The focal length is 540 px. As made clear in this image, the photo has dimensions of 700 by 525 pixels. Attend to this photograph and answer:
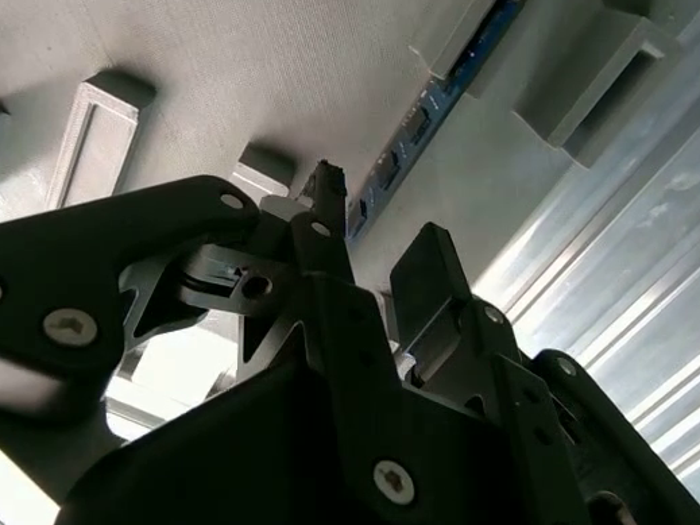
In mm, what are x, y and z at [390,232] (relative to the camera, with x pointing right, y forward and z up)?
(13, 180, 10)

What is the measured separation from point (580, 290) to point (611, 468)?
107 millimetres

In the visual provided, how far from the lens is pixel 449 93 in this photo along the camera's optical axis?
0.432ft

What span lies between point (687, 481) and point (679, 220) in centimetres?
14.1

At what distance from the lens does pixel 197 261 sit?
0.106m

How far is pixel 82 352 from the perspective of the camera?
0.218 feet

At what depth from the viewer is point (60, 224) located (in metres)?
0.085

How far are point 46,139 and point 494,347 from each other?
0.146 m

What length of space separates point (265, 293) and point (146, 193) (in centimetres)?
3.2

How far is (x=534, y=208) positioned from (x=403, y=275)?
5.6cm

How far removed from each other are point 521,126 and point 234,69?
8.6 centimetres

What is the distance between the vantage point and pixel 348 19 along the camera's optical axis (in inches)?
5.69

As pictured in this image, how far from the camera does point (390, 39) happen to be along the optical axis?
14.7cm

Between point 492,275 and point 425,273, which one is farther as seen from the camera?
point 492,275

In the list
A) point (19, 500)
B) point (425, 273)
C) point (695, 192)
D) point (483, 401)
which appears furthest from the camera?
point (695, 192)

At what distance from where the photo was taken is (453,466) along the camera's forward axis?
3.16 inches

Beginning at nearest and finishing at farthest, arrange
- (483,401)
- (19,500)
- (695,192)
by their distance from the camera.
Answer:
1. (19,500)
2. (483,401)
3. (695,192)

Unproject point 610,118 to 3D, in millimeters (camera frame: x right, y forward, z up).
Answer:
(65, 135, 36)

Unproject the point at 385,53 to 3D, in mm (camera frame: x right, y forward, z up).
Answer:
(10, 149, 59)

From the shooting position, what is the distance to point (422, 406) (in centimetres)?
8.8

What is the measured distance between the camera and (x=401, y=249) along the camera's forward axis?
0.183 m

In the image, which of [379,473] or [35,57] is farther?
[35,57]

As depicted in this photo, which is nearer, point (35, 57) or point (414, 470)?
point (414, 470)
